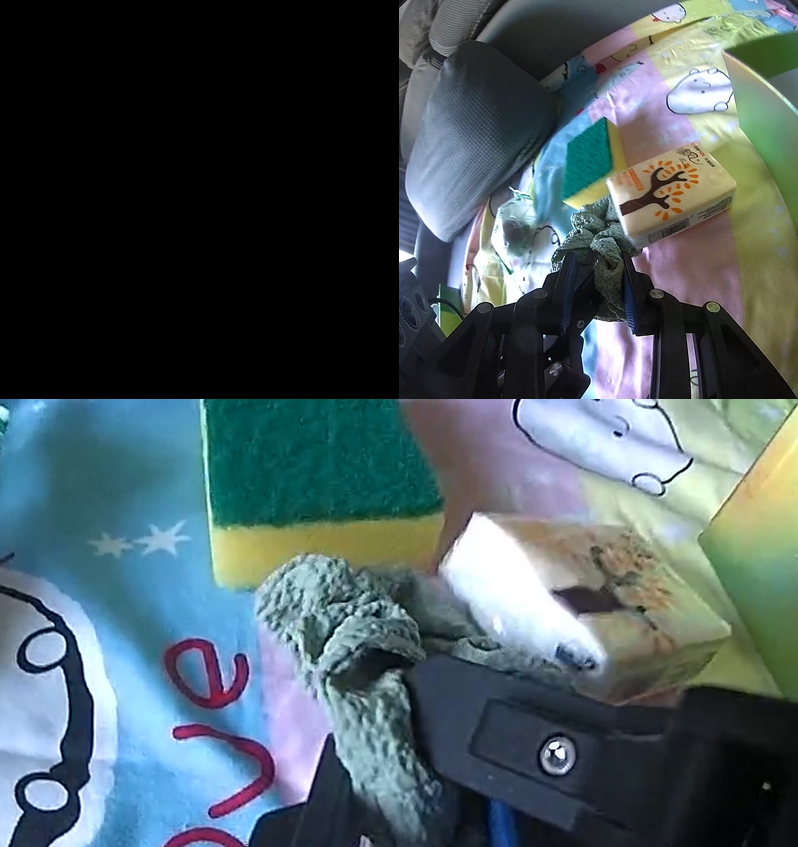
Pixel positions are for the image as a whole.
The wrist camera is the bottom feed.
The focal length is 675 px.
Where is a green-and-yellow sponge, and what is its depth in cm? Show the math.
Position in the image: (318, 446)
Edges: (204, 466), (423, 453)
Span in pixels = √((423 − 204)² + (466 − 453)²) = 219 px
Real span ≈ 6.2 cm
Depth = focal length × real span / span in pixels = 675 × 6.2 / 219 = 19.1 cm
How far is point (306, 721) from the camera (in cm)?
16.1
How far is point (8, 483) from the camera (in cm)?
17.8
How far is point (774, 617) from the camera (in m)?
0.206
